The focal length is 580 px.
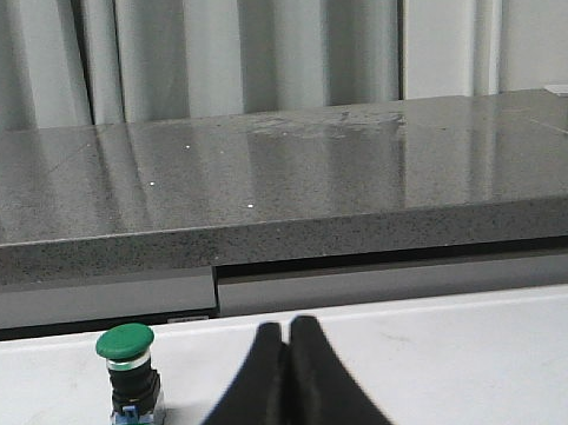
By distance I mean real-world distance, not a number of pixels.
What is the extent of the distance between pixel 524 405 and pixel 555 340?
0.324 feet

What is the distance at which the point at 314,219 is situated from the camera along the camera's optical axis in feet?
1.74

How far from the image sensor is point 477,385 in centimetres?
44.6

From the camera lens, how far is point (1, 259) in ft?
1.71

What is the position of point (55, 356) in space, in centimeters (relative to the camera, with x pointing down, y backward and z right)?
(12.8, -52.3, -20.4)

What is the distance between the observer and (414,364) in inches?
18.75

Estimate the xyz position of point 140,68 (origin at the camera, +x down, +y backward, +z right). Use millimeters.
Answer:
(-271, -1094, -270)

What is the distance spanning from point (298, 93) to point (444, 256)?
0.67 meters

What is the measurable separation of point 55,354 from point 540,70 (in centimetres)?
103.1

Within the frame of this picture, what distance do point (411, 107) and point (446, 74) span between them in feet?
0.47

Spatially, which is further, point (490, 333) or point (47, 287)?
point (47, 287)

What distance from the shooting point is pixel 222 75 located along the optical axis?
1.13 meters

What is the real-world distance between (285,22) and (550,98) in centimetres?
51.1

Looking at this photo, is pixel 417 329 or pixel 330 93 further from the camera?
pixel 330 93

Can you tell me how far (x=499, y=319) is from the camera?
533mm

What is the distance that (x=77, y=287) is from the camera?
21.71 inches

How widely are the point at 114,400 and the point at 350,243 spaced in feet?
0.81

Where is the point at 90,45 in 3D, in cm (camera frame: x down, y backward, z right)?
(-30.9, -107.2, -35.8)

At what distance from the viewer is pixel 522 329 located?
1.693 ft

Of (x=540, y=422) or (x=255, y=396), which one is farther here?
(x=540, y=422)

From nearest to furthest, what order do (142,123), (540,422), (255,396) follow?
1. (255,396)
2. (540,422)
3. (142,123)

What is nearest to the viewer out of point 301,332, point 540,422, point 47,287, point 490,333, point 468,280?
point 301,332

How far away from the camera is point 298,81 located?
1165 mm
